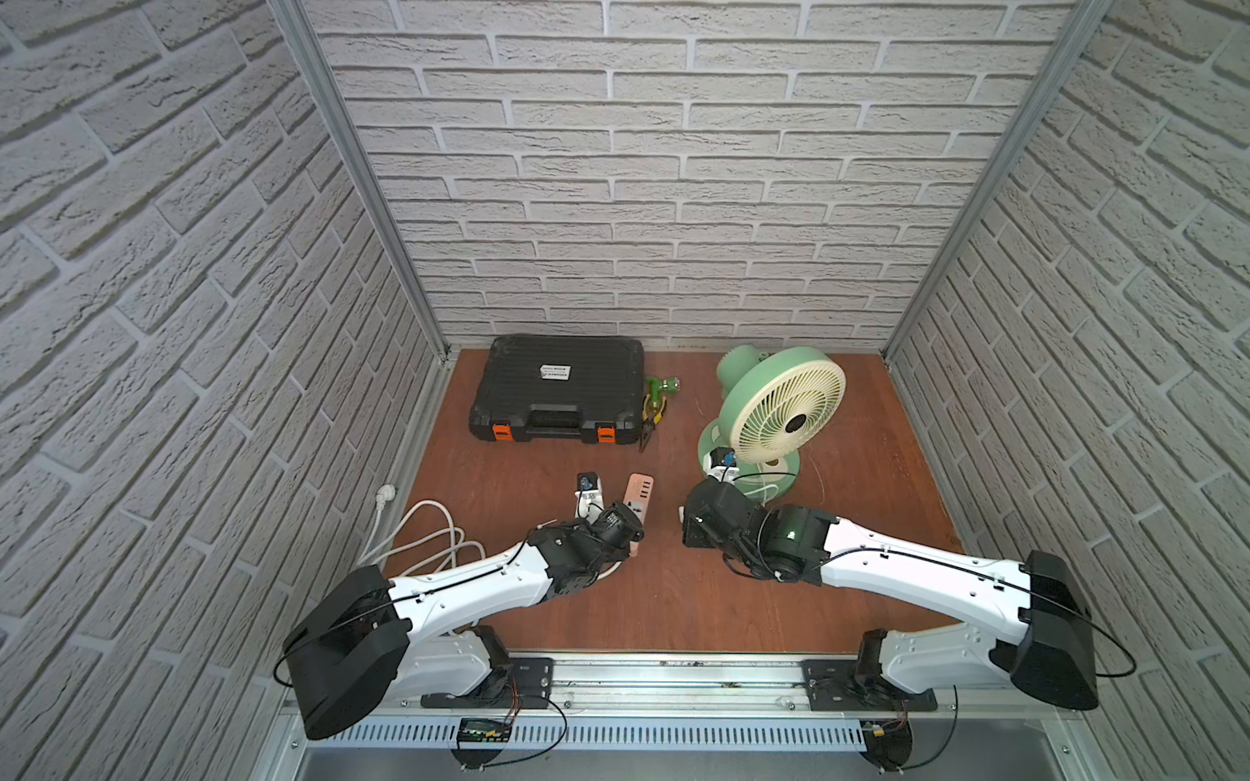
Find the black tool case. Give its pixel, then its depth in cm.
(527, 388), 105.3 cm
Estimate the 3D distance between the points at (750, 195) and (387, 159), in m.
0.706
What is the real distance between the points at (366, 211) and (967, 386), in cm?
127.1
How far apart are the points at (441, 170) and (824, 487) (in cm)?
99.2
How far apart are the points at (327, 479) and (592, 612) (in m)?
0.518
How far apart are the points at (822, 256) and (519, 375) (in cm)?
73.6
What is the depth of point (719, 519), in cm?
57.0
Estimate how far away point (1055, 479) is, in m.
0.768
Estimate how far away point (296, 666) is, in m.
0.433
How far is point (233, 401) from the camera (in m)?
0.627
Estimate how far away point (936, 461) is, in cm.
108.4
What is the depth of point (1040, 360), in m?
0.796
